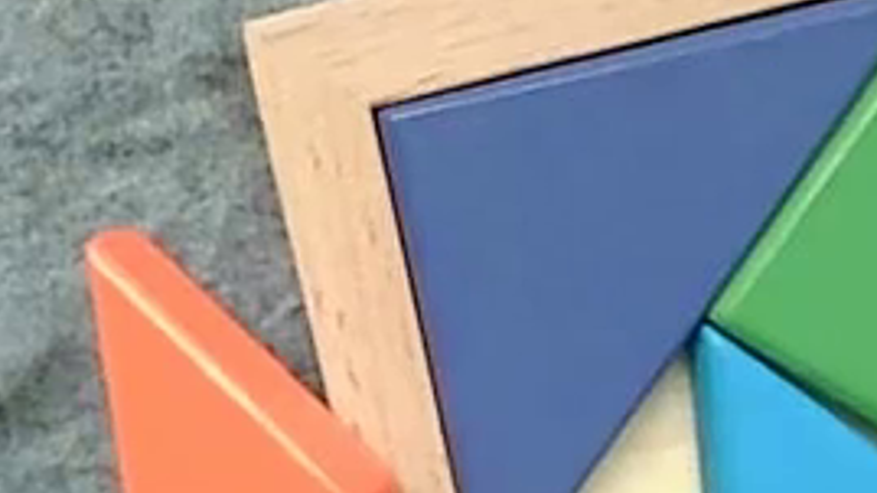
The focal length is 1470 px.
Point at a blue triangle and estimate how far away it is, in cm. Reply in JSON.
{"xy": [581, 197], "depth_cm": 12.8}
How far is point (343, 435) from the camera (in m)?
0.133
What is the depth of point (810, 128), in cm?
12.6
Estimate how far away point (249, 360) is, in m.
0.134
